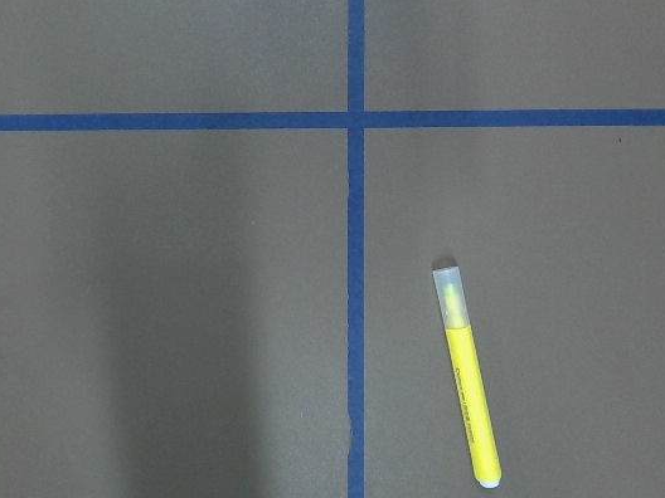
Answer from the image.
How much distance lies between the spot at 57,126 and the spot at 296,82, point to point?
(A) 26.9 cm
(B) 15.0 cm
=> B
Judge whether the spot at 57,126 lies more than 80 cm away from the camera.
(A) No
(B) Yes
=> A
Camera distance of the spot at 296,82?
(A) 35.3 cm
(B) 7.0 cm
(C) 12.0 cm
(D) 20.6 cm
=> A
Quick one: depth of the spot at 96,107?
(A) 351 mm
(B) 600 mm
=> A
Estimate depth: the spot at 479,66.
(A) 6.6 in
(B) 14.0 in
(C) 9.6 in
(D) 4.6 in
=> B
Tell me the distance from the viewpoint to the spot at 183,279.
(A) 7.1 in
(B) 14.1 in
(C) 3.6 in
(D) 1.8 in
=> B
